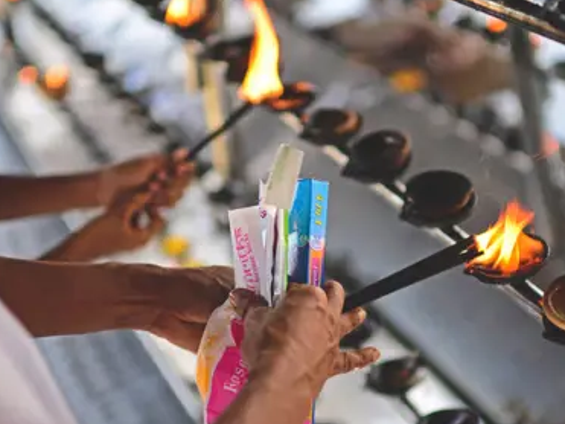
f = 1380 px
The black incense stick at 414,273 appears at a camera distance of 0.826 metres.
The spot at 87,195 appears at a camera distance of 1.332 metres.
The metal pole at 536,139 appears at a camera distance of 1.729 metres.
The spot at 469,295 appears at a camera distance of 1.651 metres.
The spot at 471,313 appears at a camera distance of 1.625 metres.
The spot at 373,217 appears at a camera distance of 1.842 metres.
